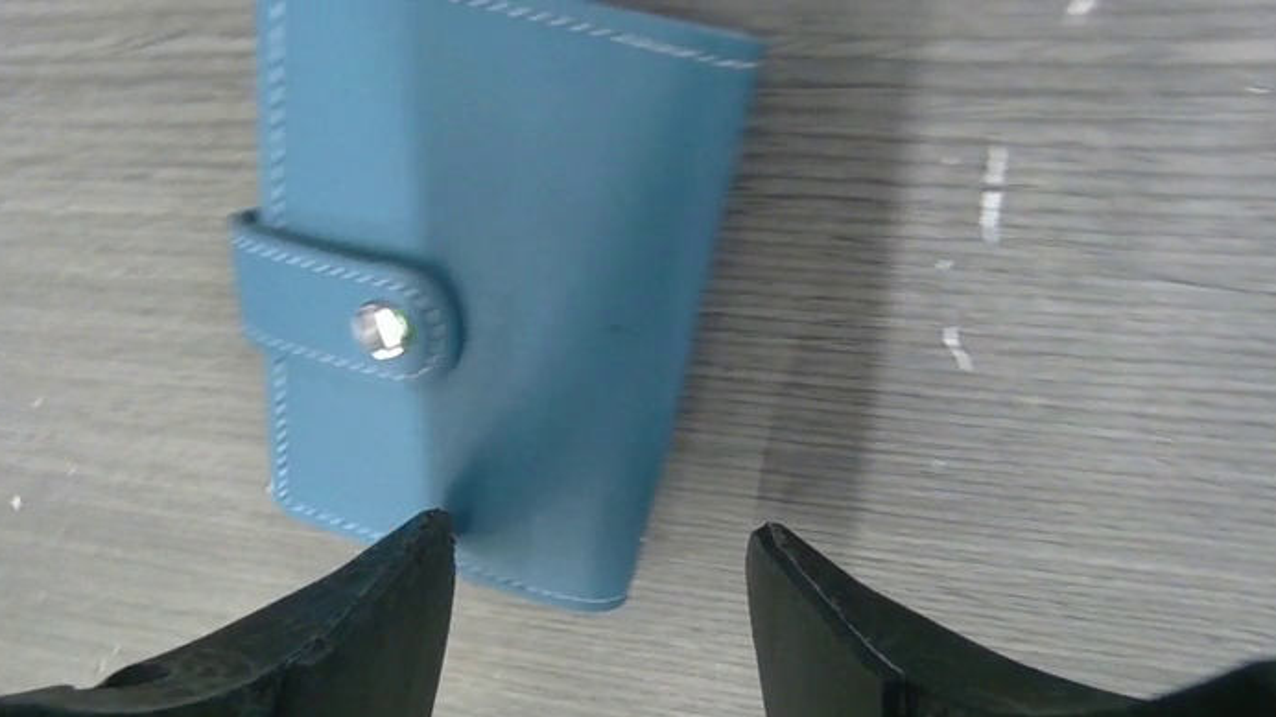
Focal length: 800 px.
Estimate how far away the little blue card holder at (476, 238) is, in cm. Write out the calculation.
True size ≈ 8.0 cm
Edge pixels: (232, 226), (693, 330)
Size in the image = √((693 - 232)² + (330 - 226)²) = 473 px
Depth = focal length · true size / size in the image = 800 · 8.0 / 473 = 13.5 cm
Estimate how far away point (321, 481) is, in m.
0.157
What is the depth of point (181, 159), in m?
0.148
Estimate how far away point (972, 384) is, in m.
0.137
